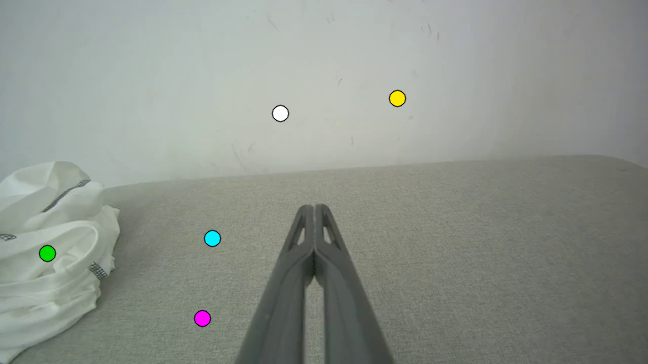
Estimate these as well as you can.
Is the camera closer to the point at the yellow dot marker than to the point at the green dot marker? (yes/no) No
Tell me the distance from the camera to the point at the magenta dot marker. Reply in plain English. 214 mm or so.
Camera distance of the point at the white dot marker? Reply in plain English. About 515 mm from the camera.
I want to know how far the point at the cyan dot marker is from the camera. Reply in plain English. About 298 mm from the camera.
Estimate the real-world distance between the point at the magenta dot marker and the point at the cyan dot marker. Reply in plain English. 101 mm or so.
